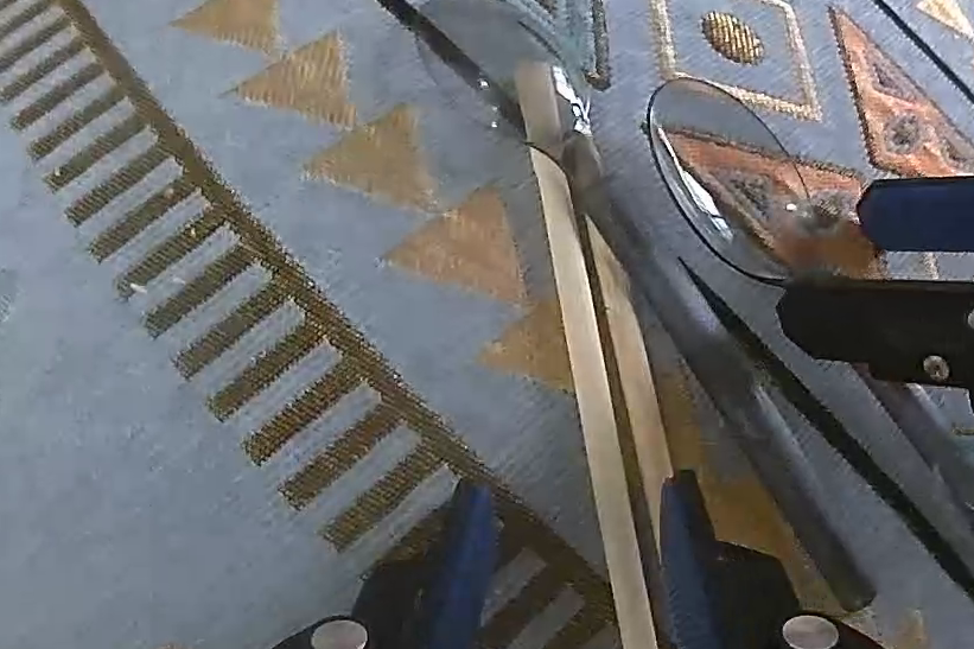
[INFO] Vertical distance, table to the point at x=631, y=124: 0.0 cm
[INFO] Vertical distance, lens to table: 13.4 cm
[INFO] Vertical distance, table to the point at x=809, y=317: 1.8 cm
